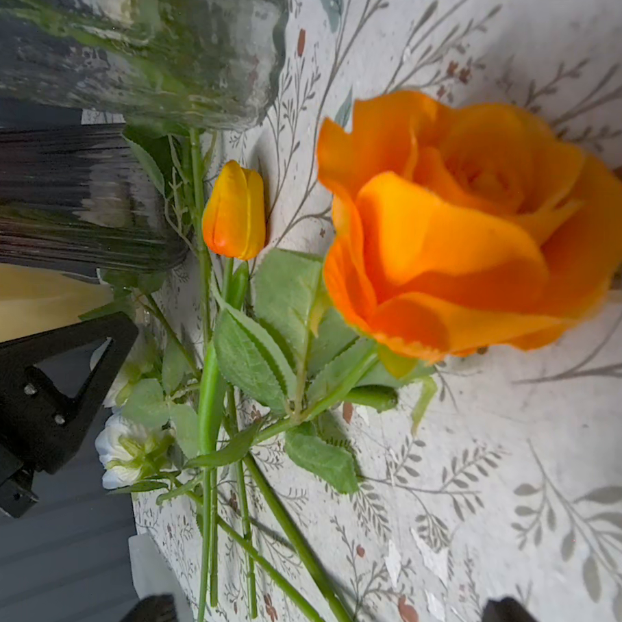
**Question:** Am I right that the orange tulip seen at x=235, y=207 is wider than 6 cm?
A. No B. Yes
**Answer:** A

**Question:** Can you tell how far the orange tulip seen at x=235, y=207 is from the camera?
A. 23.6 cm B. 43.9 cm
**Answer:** A

